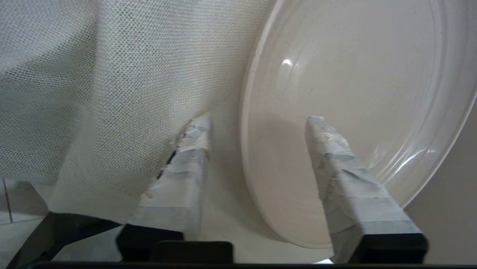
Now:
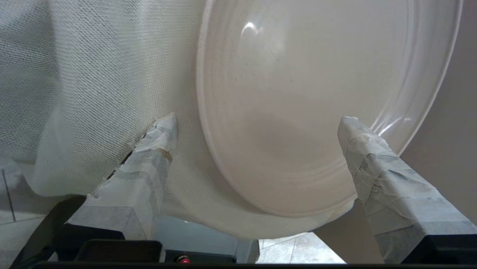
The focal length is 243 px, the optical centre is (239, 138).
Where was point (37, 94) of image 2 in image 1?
[60, 119]
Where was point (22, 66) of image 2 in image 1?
[49, 92]
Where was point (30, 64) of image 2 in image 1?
[57, 91]
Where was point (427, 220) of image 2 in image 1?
on the gripper
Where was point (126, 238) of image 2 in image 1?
on the gripper
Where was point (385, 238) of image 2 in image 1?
on the gripper
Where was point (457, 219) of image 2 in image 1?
on the gripper
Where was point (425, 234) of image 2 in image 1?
on the gripper
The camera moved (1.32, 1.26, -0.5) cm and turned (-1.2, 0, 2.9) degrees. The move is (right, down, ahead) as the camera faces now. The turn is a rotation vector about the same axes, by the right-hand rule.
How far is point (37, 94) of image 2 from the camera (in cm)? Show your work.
Match in image 1: (60, 119)
Lens distortion: small
Without the rotation = (60, 119) rotated by (1.2, 0, -2.9) degrees = (59, 123)
Parallax in y = 123 - 94 = 29 px
Pixels from centre = 123 - 138 = -15 px
Depth = (focal length · move down - pixels from centre · move ahead) / parallax = (243 · 1.26 - (-15) · (-0.5)) / 29 = (306.18 - 7.5) / 29 = 298.68 / 29 = 10.3 cm
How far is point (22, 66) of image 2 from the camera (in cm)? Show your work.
Match in image 1: (49, 92)
Lens distortion: small
Without the rotation = (49, 92) rotated by (1.2, 0, -2.9) degrees = (46, 96)
Parallax in y = 96 - 66 = 30 px
Pixels from centre = 96 - 138 = -42 px
Depth = (focal length · move down - pixels from centre · move ahead) / parallax = (243 · 1.26 - (-42) · (-0.5)) / 30 = (306.18 - 21) / 30 = 285.18 / 30 = 9.5 cm
